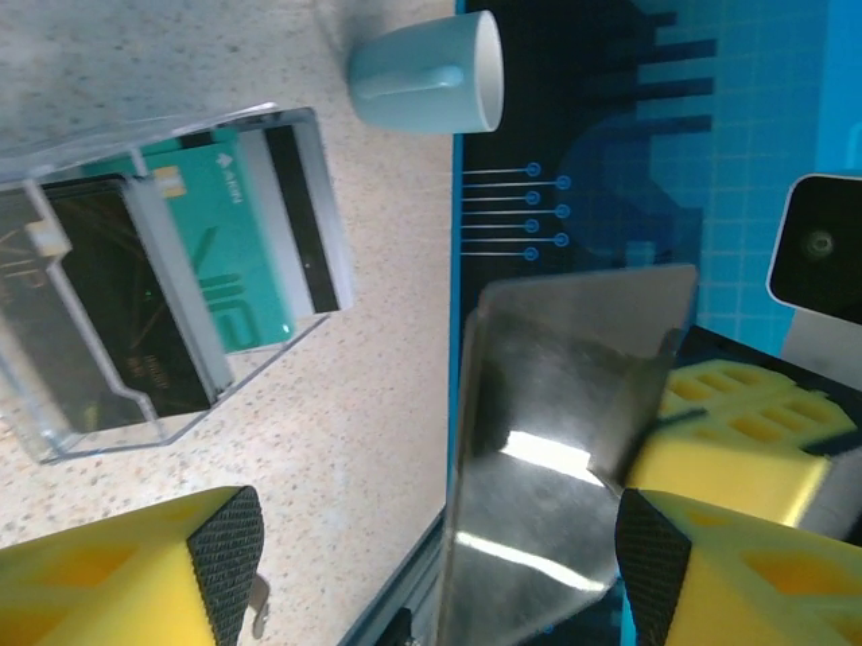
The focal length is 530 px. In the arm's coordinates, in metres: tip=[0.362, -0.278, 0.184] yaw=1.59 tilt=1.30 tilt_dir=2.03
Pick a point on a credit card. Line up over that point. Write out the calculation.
Credit card: at (566, 444)
Going straight down, the gripper lands at: (438, 514)
Offset right in the image ≈ 0.019 m
Offset up in the image ≈ 0.009 m
Image right, in the arm's axes = (cos(yaw), sin(yaw)) = (cos(1.59), sin(1.59)) = (-0.019, 1.000)
Image up, in the arm's axes = (-sin(yaw), cos(yaw)) = (-1.000, -0.019)
Move = offset right × image right + offset up × image up = 0.019 × (-0.019, 1.000) + 0.009 × (-1.000, -0.019) = (-0.009, 0.019) m
Target = tip + move = (0.362, -0.278) + (-0.009, 0.019) = (0.353, -0.259) m
Distance to move = √((-0.009)² + 0.019²) = 0.021 m
Already lined up (within 0.02 m)? 0.021 ≥ 0.02, so no
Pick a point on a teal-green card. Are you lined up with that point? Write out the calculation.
Teal-green card: at (229, 249)
Going straight down, the gripper lands at: (438, 514)
Offset right in the image ≈ 0.085 m, after correcting for the viewing angle (in raw pixels, the point is left of the landing spot)
Offset up in the image ≈ 0.057 m
Image right, in the arm's axes = (cos(yaw), sin(yaw)) = (cos(1.59), sin(1.59)) = (-0.019, 1.000)
Image up, in the arm's axes = (-sin(yaw), cos(yaw)) = (-1.000, -0.019)
Move = offset right × image right + offset up × image up = 0.085 × (-0.019, 1.000) + 0.057 × (-1.000, -0.019) = (-0.059, 0.084) m
Target = tip + move = (0.362, -0.278) + (-0.059, 0.084) = (0.303, -0.194) m
Distance to move = √((-0.059)² + 0.084²) = 0.103 m
Lined up (within 0.02 m)? 0.103 ≥ 0.02, so no
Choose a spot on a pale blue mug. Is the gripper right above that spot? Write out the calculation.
Pale blue mug: at (431, 67)
Going straight down, the gripper lands at: (438, 514)
Offset right in the image ≈ 0.260 m
Offset up in the image ≈ 0.195 m
Image right, in the arm's axes = (cos(yaw), sin(yaw)) = (cos(1.59), sin(1.59)) = (-0.019, 1.000)
Image up, in the arm's axes = (-sin(yaw), cos(yaw)) = (-1.000, -0.019)
Move = offset right × image right + offset up × image up = 0.260 × (-0.019, 1.000) + 0.195 × (-1.000, -0.019) = (-0.200, 0.256) m
Target = tip + move = (0.362, -0.278) + (-0.200, 0.256) = (0.162, -0.022) m
Distance to move = √((-0.200)² + 0.256²) = 0.325 m
Lined up (within 0.02 m)? 0.325 ≥ 0.02, so no
